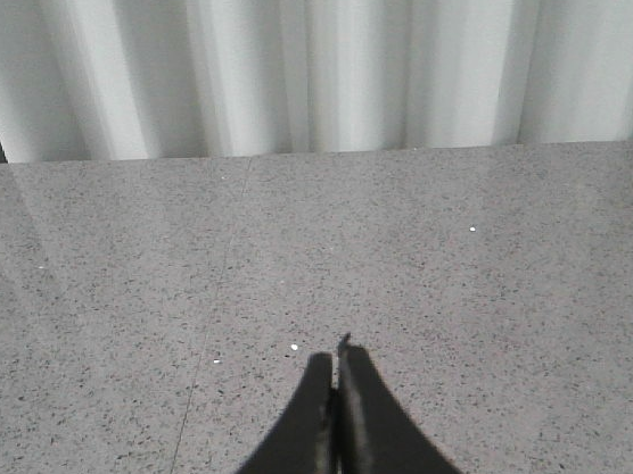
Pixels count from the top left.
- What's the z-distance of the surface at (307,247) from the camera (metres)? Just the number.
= 0.491
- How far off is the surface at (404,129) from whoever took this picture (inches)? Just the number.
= 26.4
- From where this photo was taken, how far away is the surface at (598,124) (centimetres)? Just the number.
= 65.0
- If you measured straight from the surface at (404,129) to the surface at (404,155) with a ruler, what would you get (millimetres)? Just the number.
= 55
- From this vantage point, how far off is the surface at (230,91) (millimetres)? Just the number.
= 618
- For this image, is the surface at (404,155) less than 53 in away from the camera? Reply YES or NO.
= YES
